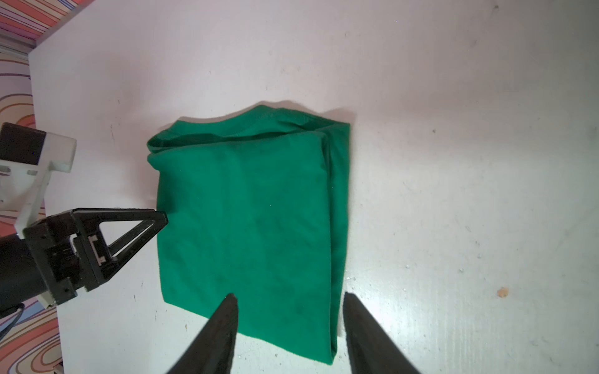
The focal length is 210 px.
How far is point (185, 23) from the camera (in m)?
0.264
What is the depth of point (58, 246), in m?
0.191
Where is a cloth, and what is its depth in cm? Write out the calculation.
Location: (254, 172)
Edge pixels: (244, 334), (249, 110)
Size in pixels = √((249 − 244)² + (334 − 110)²) = 224 px
Real size ≈ 23.7 cm
Depth = focal length × real size / size in pixels = 210 × 23.7 / 224 = 22.2 cm
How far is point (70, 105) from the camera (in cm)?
40.3
